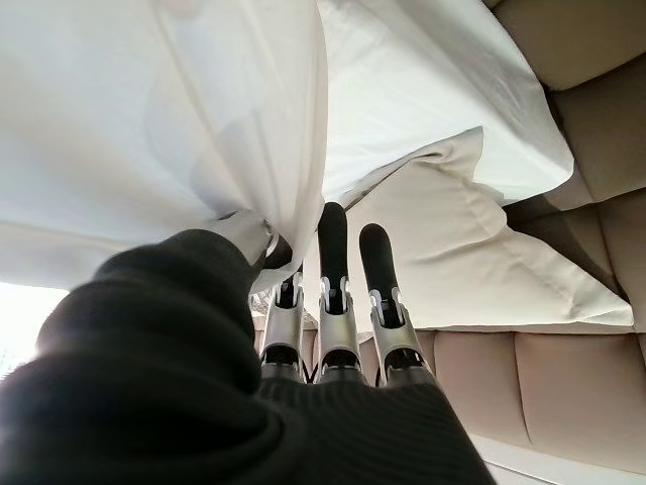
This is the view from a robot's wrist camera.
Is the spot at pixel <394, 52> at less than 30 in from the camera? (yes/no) Yes
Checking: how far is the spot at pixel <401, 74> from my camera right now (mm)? 367 mm
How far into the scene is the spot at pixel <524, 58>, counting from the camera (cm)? 48.4 cm
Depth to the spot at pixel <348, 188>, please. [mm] 533 mm
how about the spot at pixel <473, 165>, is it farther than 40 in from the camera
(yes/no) No
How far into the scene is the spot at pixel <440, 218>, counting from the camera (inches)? 20.5 in
